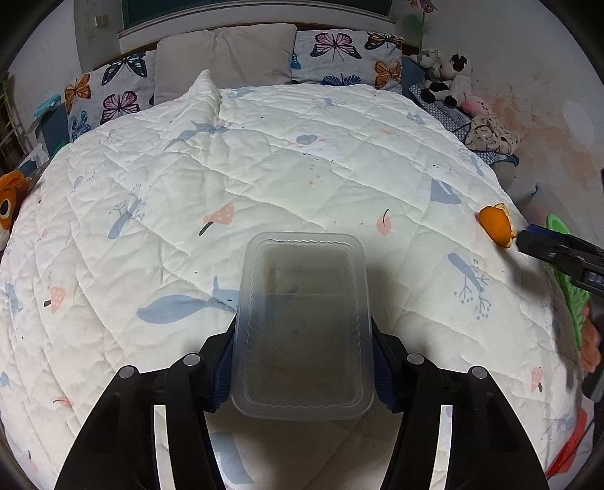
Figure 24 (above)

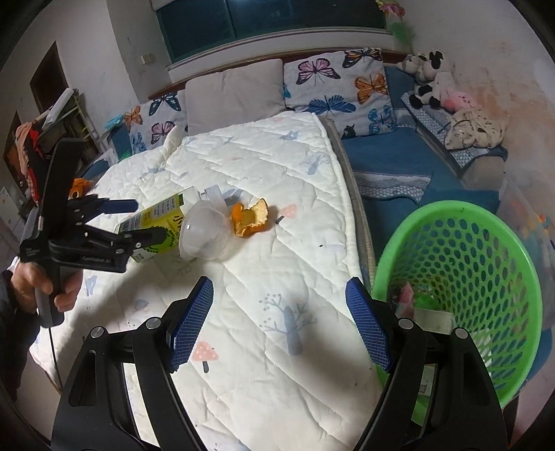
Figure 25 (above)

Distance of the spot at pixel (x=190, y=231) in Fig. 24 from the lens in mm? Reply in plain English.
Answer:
Somewhere near 154 mm.
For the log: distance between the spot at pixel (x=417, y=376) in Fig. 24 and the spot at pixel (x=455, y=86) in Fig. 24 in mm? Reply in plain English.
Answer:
They're about 1334 mm apart.
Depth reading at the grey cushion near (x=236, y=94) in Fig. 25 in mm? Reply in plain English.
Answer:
That's 955 mm.
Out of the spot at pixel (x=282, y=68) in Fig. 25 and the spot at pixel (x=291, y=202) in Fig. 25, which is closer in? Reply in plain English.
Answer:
That would be the spot at pixel (x=291, y=202) in Fig. 25.
